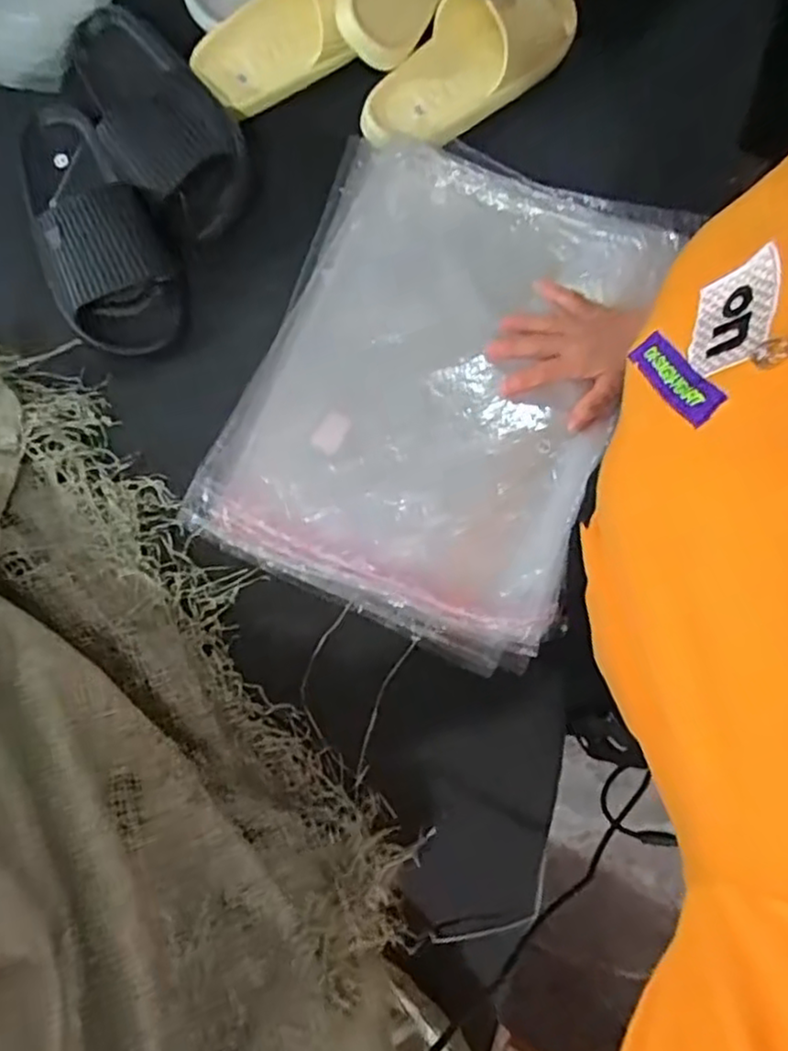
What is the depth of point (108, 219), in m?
0.619
